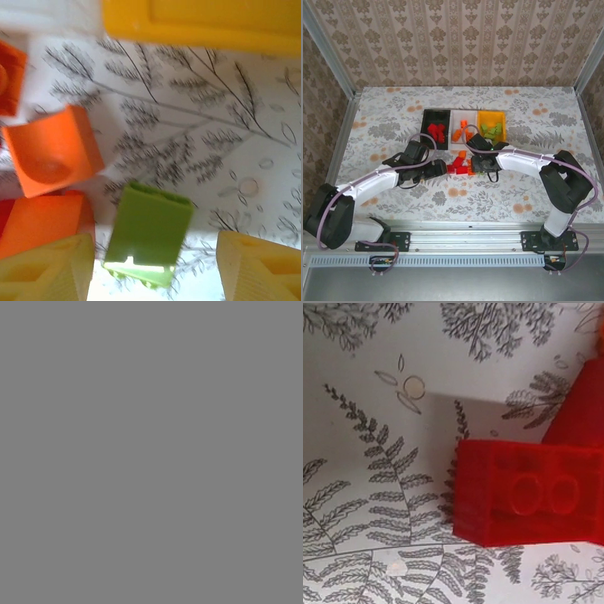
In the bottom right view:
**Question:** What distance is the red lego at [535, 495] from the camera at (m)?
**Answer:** 0.137 meters, roughly.

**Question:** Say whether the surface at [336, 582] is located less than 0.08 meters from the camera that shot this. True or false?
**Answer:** false

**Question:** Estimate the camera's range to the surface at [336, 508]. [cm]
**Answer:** Looks like 12.8 centimeters.

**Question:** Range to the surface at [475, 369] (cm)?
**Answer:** Its depth is about 15.1 centimeters.

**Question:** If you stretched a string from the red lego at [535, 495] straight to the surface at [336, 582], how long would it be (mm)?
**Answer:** approx 67 millimeters

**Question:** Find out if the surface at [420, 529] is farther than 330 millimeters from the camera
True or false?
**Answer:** false

